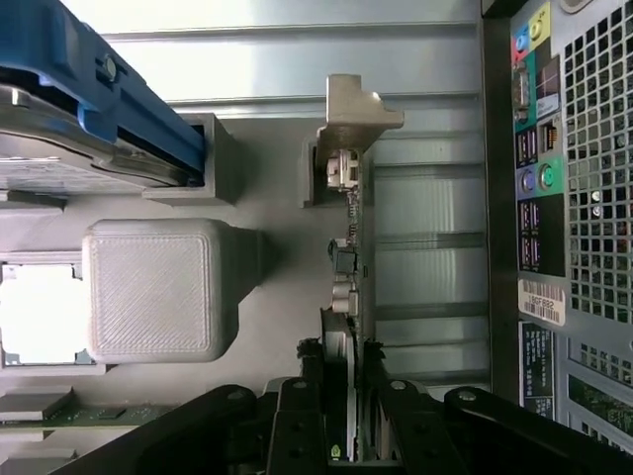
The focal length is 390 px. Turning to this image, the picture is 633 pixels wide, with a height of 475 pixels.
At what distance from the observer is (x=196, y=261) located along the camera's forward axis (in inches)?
2.89

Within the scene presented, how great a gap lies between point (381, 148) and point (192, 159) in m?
0.107

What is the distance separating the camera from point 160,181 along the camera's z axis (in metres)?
0.162

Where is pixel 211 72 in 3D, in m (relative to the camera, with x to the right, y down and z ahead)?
(-0.059, -0.095, 0.217)

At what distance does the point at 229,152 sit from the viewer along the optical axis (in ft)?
0.646

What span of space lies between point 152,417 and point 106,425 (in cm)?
2.2

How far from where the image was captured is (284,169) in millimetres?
212

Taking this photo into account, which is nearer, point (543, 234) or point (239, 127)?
point (543, 234)

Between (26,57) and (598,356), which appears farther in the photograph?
(598,356)

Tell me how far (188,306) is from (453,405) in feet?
0.230

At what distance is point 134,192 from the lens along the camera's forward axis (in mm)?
207

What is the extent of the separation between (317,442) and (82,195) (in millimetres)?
196

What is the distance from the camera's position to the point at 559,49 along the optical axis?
16.6cm

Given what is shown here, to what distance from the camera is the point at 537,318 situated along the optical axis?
0.190 metres

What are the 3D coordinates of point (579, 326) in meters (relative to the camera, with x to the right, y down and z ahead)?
(0.110, 0.035, 0.161)

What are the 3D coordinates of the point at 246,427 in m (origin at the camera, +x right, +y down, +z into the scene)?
(-0.017, 0.046, 0.096)

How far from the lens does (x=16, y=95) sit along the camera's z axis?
0.238 ft

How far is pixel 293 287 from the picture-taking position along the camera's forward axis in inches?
8.44

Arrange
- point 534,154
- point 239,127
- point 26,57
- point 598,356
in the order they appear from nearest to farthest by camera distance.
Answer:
1. point 26,57
2. point 598,356
3. point 534,154
4. point 239,127

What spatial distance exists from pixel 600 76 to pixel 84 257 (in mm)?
179

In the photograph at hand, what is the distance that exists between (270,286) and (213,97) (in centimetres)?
11.1

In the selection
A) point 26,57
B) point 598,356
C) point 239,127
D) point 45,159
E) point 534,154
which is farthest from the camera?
point 239,127

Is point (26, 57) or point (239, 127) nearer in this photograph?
point (26, 57)
